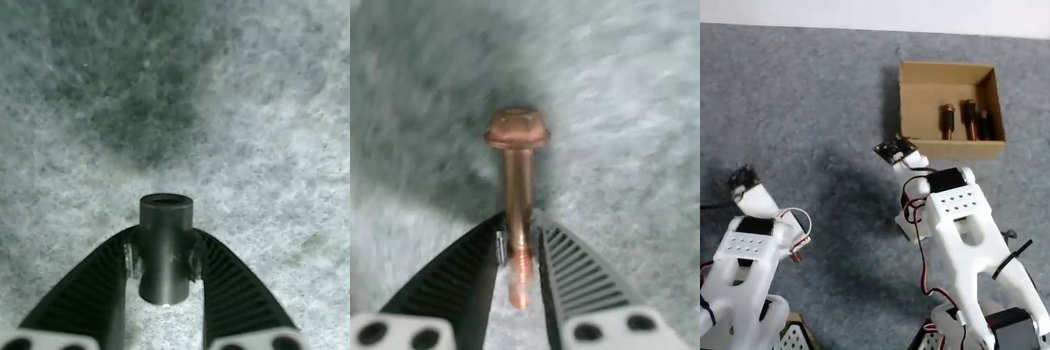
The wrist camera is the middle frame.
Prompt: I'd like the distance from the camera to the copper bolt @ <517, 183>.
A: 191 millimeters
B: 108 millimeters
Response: B

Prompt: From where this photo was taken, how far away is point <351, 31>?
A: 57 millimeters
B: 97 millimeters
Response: B

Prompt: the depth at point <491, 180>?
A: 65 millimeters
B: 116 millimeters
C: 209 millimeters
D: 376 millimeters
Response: B

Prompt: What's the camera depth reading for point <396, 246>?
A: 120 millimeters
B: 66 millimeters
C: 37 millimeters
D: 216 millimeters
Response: A

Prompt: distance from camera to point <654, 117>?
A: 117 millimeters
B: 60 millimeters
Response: A

